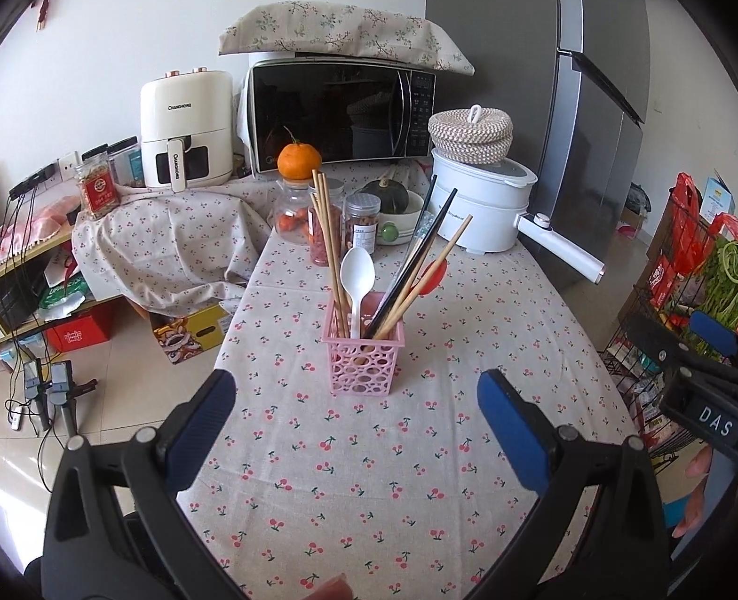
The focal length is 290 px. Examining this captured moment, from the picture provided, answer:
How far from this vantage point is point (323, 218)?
275 millimetres

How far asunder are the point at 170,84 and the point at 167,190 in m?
0.250

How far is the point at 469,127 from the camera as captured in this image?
42.9 centimetres

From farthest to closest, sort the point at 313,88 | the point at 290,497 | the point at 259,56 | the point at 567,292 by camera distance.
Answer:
the point at 567,292
the point at 313,88
the point at 259,56
the point at 290,497

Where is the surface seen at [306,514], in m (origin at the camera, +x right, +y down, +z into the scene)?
(-0.056, 0.204, 0.215)

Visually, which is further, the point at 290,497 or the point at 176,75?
the point at 176,75

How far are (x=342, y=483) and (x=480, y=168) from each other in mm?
536

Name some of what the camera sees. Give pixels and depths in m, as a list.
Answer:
- white pot (482, 208): 0.500 m
- cherry-print tablecloth (349, 484): 0.245 m
- red spoon (434, 278): 0.264 m
- microwave (341, 117): 0.553 m
- white spoon (357, 282): 0.300 m
- pink basket (363, 360): 0.287 m

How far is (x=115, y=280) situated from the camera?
48.8 cm

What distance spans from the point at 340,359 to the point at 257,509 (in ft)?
0.593

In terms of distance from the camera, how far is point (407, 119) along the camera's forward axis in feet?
1.991

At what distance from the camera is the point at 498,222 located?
515mm

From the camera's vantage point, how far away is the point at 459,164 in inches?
18.72

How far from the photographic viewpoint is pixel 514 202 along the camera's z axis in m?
0.483

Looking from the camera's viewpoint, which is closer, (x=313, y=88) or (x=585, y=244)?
(x=313, y=88)

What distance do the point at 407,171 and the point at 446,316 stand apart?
1.658 ft

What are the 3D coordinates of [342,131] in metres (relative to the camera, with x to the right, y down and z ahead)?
(-0.057, -0.384, 0.578)

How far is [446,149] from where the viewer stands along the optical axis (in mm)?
474
